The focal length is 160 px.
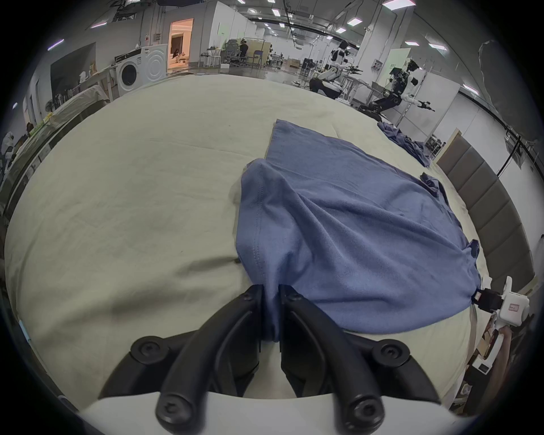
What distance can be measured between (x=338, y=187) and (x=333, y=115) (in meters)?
0.394

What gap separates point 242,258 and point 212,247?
24 millimetres

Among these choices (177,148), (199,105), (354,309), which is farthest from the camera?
(199,105)

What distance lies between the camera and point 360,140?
341 mm

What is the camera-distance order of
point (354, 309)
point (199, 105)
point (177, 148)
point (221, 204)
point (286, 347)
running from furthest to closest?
point (199, 105) > point (177, 148) > point (221, 204) > point (354, 309) > point (286, 347)

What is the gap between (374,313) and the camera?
108mm

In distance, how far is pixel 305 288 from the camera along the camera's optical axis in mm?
113

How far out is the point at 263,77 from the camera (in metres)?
3.088

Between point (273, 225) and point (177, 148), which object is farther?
point (177, 148)

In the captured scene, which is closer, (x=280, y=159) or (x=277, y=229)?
(x=277, y=229)

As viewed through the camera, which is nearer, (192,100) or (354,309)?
(354,309)

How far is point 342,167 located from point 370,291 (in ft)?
0.608

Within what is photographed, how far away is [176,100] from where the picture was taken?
0.290 metres

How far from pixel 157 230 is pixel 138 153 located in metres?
0.142

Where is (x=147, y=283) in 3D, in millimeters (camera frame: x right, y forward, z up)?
(-90, 87, -48)

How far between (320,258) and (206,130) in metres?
0.238

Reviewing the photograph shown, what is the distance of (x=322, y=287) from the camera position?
11.4 cm

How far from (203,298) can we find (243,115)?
0.306 metres

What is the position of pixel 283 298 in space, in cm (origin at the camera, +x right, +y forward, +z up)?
(0.7, 8.4, -4.5)

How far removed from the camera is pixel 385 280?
4.84 inches

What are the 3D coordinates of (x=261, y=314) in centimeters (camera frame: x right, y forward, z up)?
(-0.6, 9.0, -6.1)

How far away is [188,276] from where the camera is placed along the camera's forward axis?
0.329 ft

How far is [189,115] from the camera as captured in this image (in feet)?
0.787
